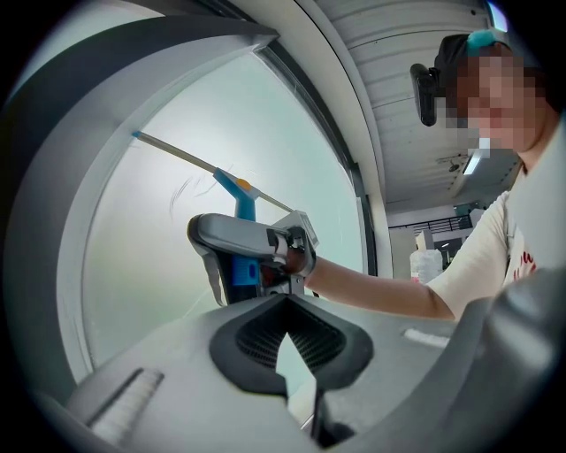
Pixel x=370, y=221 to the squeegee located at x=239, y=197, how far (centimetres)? Approximately 154.6 centimetres.
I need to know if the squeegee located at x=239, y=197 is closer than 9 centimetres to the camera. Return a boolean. false
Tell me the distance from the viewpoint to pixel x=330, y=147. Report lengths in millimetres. Depth: 827 millimetres.
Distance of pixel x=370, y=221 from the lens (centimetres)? Close to 132.7 centimetres.
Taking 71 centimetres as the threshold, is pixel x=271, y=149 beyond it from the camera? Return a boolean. false
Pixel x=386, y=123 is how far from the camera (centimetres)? Roughly 114.0 centimetres from the viewpoint.
